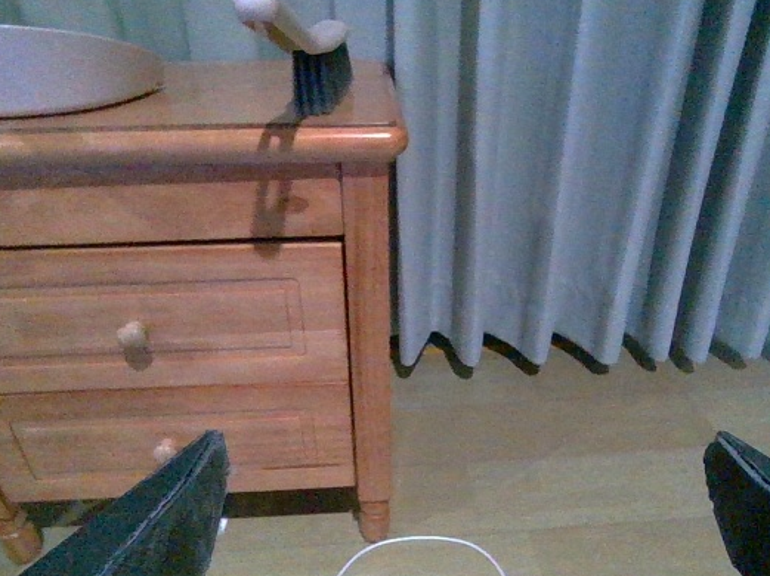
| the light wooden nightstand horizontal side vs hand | left |
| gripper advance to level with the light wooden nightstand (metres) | 0.371 |
